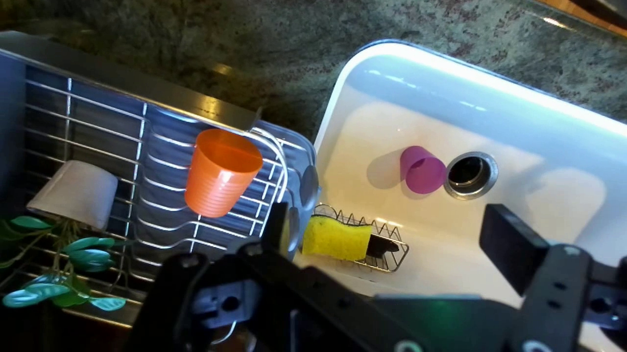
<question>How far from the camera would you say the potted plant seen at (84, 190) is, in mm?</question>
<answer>408 millimetres, roughly.</answer>
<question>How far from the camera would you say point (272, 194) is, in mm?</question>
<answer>465 millimetres, roughly.</answer>
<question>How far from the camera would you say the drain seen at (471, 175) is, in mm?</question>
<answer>781 millimetres, roughly.</answer>
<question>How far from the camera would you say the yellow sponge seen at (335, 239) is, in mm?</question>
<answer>633 millimetres, roughly.</answer>
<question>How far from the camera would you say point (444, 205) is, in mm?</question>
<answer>795 millimetres, roughly.</answer>
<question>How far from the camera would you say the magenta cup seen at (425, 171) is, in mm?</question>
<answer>687 millimetres, roughly.</answer>
